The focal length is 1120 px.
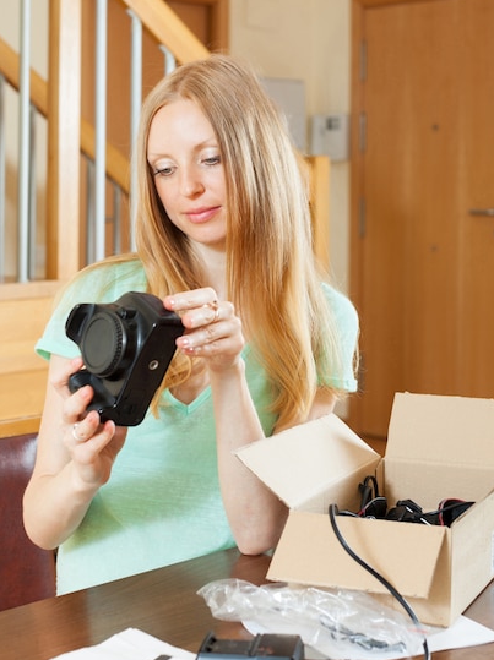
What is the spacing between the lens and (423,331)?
5.25 meters

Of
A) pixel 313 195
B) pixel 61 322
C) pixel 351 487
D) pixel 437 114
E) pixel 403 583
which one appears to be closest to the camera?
pixel 403 583

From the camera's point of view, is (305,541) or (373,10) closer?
(305,541)

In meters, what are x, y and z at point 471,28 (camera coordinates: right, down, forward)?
(1.01, -1.36, 5.01)

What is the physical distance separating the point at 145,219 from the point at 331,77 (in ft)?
13.8

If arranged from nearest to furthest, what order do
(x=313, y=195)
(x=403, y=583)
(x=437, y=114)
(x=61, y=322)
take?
(x=403, y=583) < (x=61, y=322) < (x=313, y=195) < (x=437, y=114)

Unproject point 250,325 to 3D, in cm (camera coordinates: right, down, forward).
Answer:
(0, -1, 149)

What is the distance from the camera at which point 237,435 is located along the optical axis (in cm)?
131

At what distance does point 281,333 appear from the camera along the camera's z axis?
1.47 m

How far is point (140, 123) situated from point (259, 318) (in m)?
0.30

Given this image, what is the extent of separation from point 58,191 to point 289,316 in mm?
1468

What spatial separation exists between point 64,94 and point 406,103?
2.74m

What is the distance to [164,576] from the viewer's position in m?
1.17

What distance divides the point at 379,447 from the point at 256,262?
3819 mm

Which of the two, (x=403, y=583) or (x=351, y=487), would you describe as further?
(x=351, y=487)

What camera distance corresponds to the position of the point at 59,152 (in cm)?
279

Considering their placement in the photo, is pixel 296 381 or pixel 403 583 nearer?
pixel 403 583

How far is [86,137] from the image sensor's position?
3.82 meters

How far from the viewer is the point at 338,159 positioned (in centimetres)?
544

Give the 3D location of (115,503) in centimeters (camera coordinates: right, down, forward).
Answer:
(-17, 22, 142)

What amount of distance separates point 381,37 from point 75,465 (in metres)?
4.45

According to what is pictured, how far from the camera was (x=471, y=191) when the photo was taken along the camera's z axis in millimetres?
5027

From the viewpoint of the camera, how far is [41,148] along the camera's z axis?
4705 millimetres
